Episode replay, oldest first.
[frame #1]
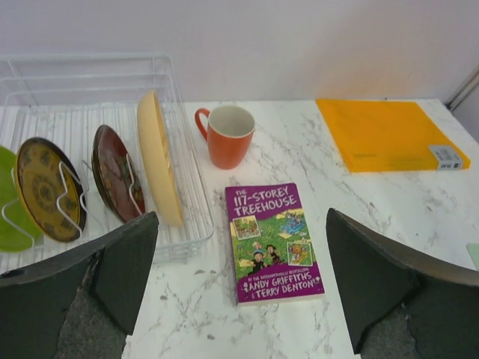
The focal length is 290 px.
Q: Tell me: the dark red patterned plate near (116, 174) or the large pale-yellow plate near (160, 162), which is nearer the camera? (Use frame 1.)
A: the large pale-yellow plate
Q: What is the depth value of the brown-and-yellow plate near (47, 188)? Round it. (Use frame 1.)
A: ~40 cm
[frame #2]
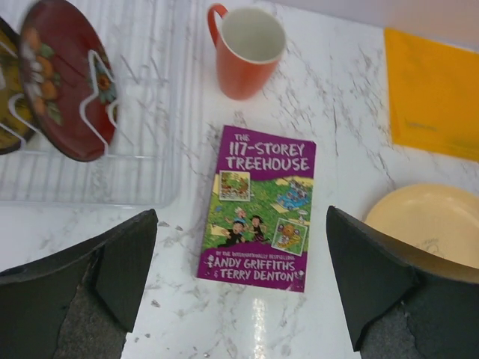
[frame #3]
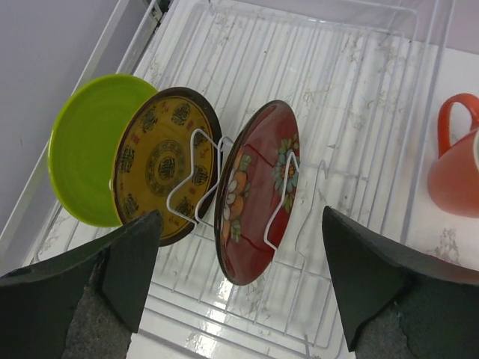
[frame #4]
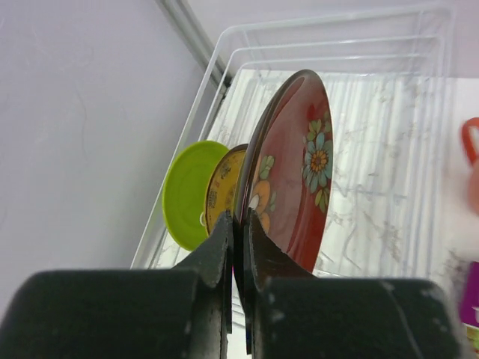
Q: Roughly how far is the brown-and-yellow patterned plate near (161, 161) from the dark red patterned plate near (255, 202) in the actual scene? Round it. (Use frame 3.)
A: ~10 cm
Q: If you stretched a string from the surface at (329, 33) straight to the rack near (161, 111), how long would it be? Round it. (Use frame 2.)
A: ~33 cm
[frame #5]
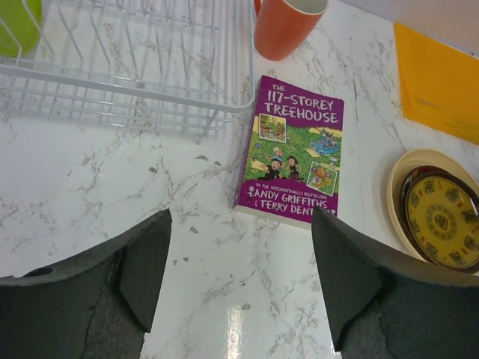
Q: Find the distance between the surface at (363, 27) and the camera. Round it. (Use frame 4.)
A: ~39 cm
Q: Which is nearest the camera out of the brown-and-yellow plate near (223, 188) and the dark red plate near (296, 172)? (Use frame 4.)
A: the dark red plate
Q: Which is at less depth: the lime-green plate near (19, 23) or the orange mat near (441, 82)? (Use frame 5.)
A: the lime-green plate
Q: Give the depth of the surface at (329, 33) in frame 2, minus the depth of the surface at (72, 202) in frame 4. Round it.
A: 12 cm
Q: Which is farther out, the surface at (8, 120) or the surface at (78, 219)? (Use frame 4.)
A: the surface at (78, 219)
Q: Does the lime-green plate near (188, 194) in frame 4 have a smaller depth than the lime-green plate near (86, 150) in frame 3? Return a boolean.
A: false
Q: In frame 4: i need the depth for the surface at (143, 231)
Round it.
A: ~52 cm
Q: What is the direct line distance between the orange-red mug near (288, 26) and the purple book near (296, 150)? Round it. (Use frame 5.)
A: ~16 cm
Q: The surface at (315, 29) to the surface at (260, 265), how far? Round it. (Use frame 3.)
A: ~32 cm
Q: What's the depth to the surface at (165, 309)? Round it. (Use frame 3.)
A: ~32 cm
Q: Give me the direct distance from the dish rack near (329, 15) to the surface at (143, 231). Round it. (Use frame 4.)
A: ~45 cm
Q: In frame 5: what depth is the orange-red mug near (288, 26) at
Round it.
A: ~39 cm
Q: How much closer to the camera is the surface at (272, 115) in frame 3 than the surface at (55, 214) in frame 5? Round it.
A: 7 cm
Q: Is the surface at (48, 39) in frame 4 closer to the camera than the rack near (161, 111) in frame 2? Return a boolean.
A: true
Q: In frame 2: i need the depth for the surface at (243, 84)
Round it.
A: ~38 cm
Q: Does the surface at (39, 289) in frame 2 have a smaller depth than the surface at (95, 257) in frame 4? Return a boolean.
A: true
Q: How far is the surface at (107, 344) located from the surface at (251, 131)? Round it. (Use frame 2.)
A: ~33 cm
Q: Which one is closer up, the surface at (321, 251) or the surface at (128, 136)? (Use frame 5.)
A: the surface at (321, 251)
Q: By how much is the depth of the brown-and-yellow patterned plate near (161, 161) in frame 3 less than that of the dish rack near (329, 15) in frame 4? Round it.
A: 12 cm
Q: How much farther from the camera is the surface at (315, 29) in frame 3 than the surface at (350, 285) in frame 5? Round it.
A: 29 cm
